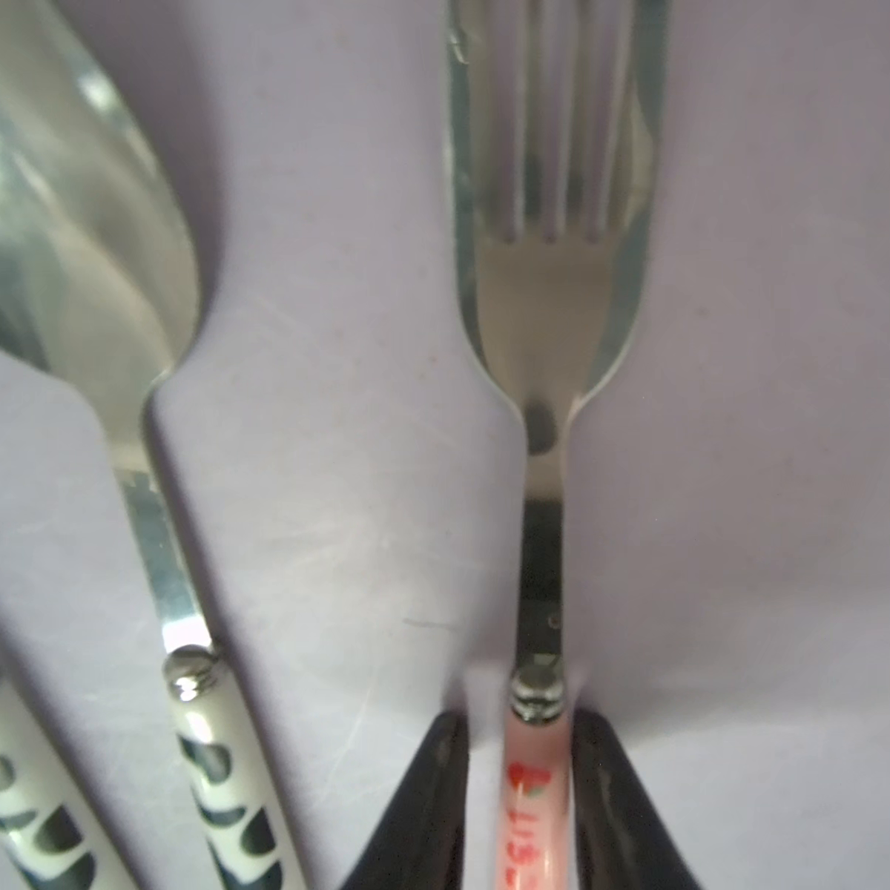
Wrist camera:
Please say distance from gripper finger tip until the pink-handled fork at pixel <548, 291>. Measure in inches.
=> 3.0 inches
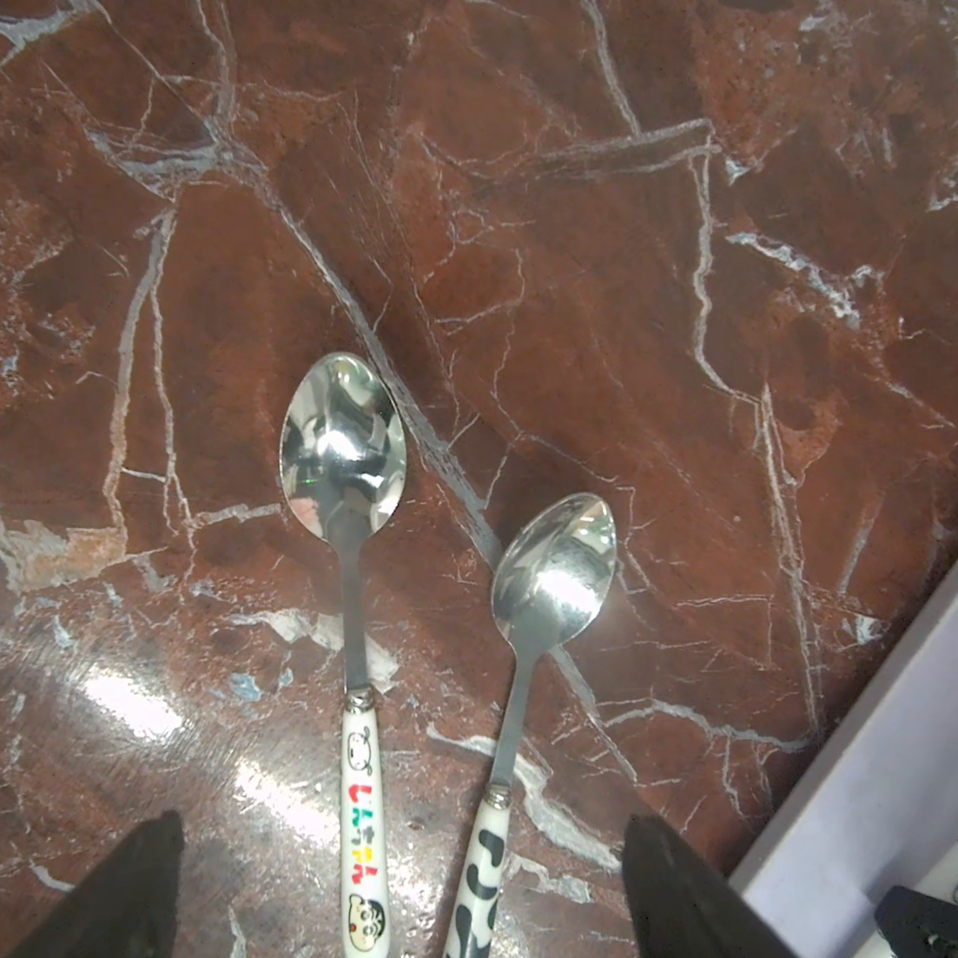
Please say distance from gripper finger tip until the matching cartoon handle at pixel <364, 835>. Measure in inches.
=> 3.8 inches
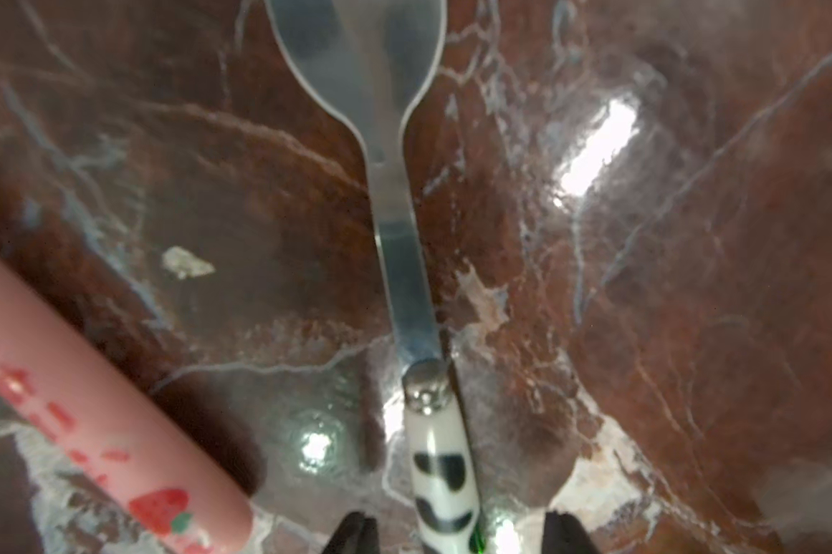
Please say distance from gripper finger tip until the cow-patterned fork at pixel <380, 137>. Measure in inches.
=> 2.8 inches
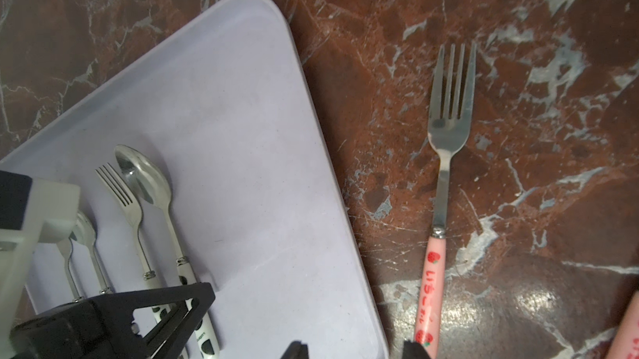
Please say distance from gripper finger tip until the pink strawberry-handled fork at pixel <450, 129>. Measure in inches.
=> 4.8 inches
